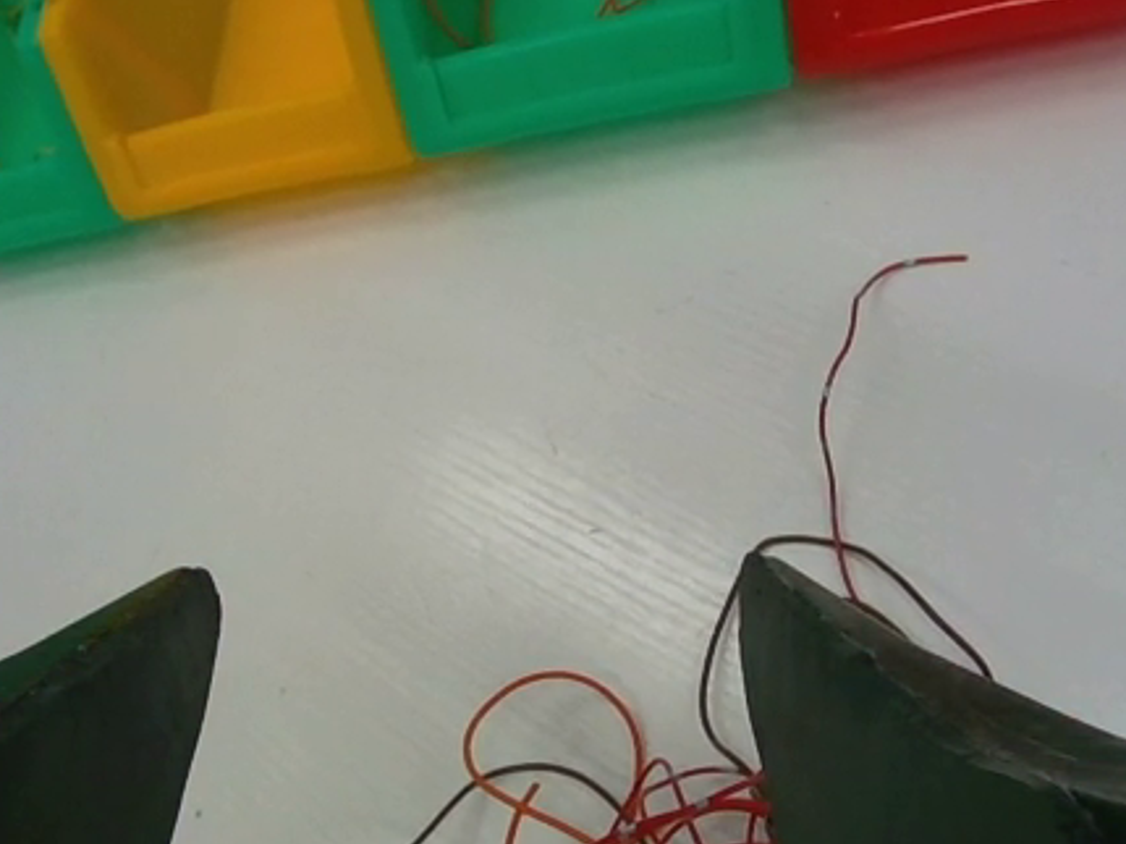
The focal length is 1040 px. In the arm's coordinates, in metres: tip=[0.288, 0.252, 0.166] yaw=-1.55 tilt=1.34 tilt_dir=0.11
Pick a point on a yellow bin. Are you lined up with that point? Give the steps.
Yellow bin: at (205, 27)
Spot straight below the gripper: (689, 749)
Gap right in the picture ≈ -0.168 m
Gap up in the picture ≈ 0.297 m
Picture right, in the arm's axes = (cos(yaw), sin(yaw)) = (cos(-1.55), sin(-1.55)) = (0.021, -1.000)
Picture up, in the arm's axes = (-sin(yaw), cos(yaw)) = (1.000, 0.021)
Move = gap right · picture right + gap up · picture up = -0.168 · (0.021, -1.000) + 0.297 · (1.000, 0.021) = (0.293, 0.174) m
New position = tip + move = (0.288, 0.252) + (0.293, 0.174) = (0.581, 0.426) m
Length of the move = √(0.293² + 0.174²) = 0.341 m
Lined up (within 0.02 m)? 0.341 ≥ 0.02, so no
